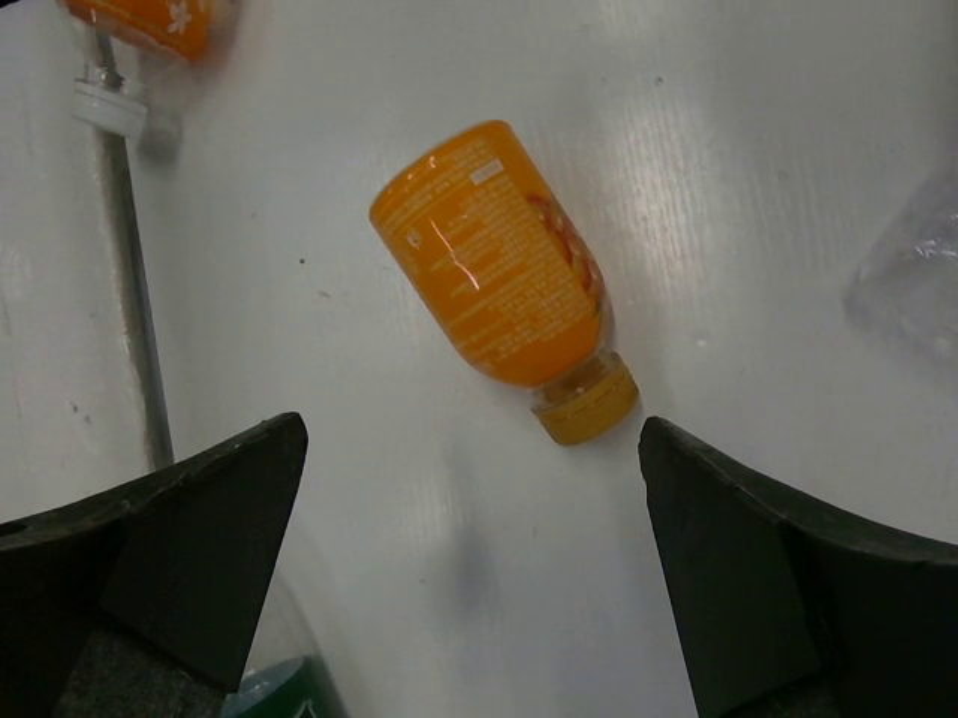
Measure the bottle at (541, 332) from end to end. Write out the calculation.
Actual size ~ 11.6 cm
Endpoints: (427, 153), (605, 431)
Apparent size = sqrt((605 - 427)**2 + (431 - 153)**2) = 330 px
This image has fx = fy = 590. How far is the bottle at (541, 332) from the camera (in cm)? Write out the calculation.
Distance = focal length * actual size / apparent size = 590 * 11.6 / 330 = 20.7 cm
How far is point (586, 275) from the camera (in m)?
0.20
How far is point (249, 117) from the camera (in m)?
0.30
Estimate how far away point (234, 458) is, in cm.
11.2
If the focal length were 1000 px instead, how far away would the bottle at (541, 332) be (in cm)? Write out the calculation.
Distance = focal length * actual size / apparent size = 1000 * 11.6 / 330 = 35.2 cm
